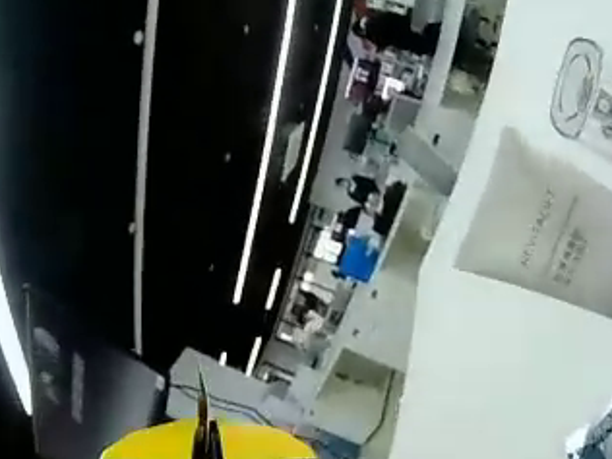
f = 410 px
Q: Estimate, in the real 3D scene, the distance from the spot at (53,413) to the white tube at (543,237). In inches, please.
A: approx. 40.2 in
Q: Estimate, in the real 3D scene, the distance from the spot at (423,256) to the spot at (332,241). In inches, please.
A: approx. 106.5 in
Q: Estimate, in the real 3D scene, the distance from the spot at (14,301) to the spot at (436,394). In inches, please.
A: approx. 105.2 in
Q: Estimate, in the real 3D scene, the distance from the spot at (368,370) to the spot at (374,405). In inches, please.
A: approx. 14.2 in
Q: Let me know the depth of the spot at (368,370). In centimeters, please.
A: approx. 392.2 cm
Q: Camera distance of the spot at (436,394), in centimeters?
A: approx. 63.8 cm
